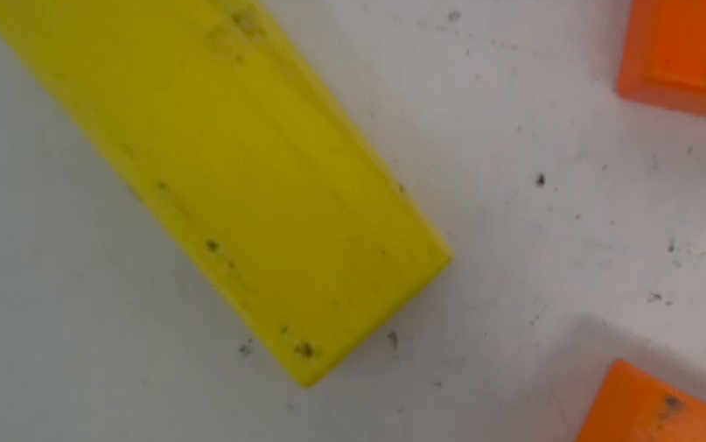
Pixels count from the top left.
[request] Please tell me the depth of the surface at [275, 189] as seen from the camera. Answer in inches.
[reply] 3.3 in.
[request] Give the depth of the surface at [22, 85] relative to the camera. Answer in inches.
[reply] 3.8 in.
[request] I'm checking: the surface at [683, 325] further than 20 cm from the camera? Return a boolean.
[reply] False
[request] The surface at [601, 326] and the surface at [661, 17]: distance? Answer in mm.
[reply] 45 mm.
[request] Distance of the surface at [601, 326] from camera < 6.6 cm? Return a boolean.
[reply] False
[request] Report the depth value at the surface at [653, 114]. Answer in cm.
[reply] 9.1 cm.
